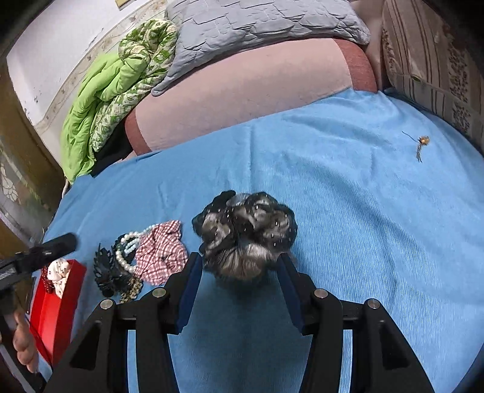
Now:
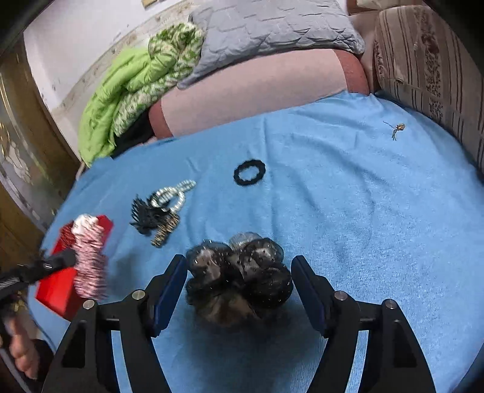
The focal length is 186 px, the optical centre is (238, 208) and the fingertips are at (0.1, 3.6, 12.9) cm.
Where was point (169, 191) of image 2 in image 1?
[134, 238]
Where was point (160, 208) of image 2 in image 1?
[124, 265]
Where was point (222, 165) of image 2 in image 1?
[195, 200]
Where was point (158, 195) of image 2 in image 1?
[123, 243]
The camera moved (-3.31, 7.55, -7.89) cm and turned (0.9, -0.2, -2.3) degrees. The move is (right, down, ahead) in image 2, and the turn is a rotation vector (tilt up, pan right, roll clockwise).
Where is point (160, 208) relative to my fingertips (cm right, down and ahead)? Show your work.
In image 1: (124, 265)
Lens distortion: too large to triangulate
Depth ≈ 27.5 cm
Right of the camera ≈ -12.3 cm
Down from the camera ≈ 0.0 cm
Offset = (right, down, depth) − fingertips = (-12.3, 0.0, 27.5) − (0.1, 3.6, 12.9) = (-12.4, -3.6, 14.6) cm
Would the fingertips close on that exact spot? no
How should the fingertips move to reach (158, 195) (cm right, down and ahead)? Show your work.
In image 1: (123, 243)
Lens distortion: too large to triangulate
Depth ≈ 33.1 cm
Right of the camera ≈ -15.3 cm
Down from the camera ≈ -2.4 cm
Offset = (right, down, depth) − fingertips = (-15.3, -2.4, 33.1) − (0.1, 3.6, 12.9) = (-15.4, -6.0, 20.2) cm
Would the fingertips close on that exact spot? no
